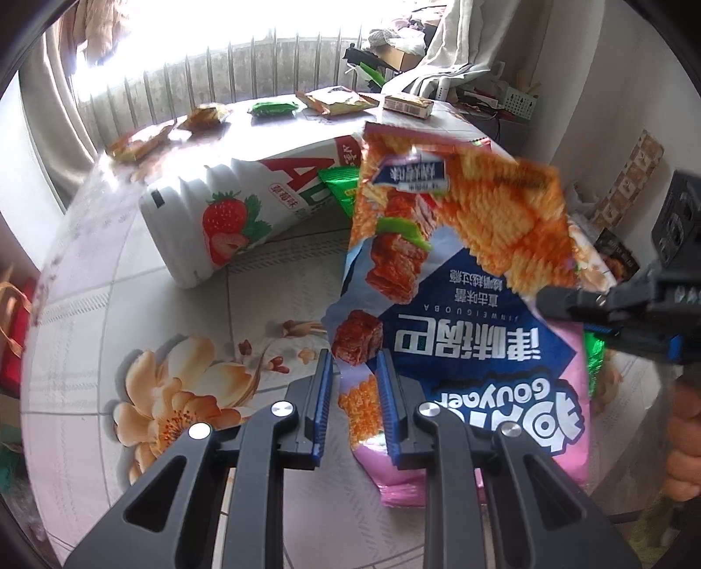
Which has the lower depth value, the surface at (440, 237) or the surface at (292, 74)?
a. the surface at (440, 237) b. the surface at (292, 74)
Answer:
a.
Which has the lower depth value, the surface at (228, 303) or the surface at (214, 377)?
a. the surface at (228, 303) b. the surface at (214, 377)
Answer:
b.
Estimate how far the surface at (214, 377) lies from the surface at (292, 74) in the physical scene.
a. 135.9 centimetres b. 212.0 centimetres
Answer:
b.
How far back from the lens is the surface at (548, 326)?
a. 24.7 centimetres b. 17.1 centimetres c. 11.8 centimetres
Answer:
c.
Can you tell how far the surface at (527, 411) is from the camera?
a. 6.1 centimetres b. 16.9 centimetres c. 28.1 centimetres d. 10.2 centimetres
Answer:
d.
